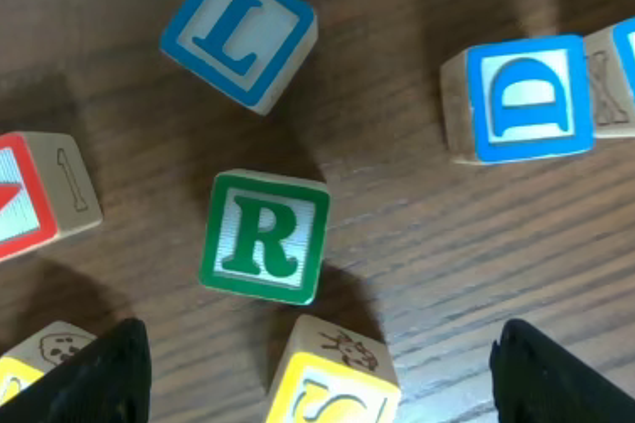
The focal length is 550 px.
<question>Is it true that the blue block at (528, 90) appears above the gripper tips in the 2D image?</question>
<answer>Yes.</answer>
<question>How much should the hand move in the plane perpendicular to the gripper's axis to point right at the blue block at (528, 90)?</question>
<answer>5.4 centimeters to the right; 2.6 centimeters up.</answer>
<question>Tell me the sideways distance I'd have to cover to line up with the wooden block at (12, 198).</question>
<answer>7.7 centimeters to the left.</answer>
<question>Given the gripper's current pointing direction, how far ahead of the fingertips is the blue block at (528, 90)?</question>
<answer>6.1 centimeters.</answer>
